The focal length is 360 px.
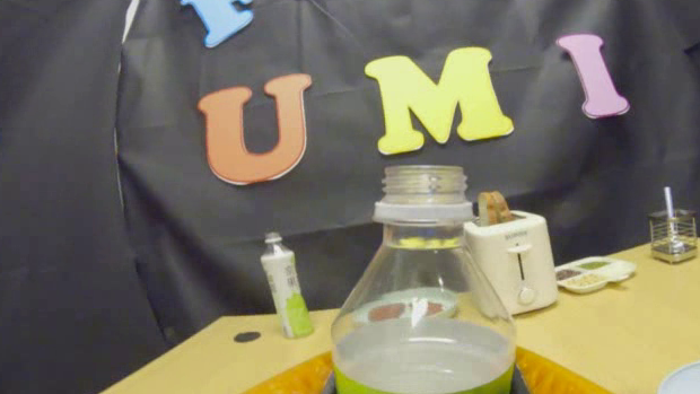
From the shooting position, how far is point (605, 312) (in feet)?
1.293

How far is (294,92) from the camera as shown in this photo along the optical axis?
35.78 inches

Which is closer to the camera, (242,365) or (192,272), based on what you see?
(242,365)

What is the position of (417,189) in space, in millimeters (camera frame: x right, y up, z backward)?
(21, 3, -114)

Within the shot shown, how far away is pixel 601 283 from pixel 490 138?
0.490 metres

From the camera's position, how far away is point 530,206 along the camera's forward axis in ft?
2.617

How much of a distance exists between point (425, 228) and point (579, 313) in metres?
0.473

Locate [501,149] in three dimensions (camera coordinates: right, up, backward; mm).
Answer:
(364, 134, -823)

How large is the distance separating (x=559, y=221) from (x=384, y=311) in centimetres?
84.1

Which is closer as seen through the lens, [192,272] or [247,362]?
[247,362]

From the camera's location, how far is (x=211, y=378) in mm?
437

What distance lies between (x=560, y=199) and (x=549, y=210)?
4.6 cm

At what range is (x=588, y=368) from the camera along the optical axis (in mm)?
270

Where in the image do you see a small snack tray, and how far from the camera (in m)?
(595,273), 0.540 m

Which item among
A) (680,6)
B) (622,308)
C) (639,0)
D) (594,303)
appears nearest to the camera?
(622,308)

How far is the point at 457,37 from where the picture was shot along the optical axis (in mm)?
871

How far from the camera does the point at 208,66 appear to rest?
3.105 ft

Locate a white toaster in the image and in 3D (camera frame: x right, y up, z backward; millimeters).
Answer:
[515, 259], at (243, -108, -495)

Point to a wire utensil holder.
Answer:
(673,234)

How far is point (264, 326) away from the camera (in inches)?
27.48
